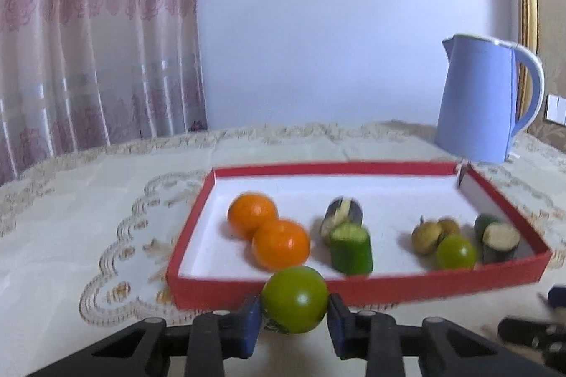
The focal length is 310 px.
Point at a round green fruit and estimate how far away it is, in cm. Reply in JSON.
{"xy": [295, 299], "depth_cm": 13.8}
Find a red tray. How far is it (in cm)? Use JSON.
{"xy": [430, 283], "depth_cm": 20.2}
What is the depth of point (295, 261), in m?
0.235
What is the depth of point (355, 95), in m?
1.094
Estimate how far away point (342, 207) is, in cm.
26.6
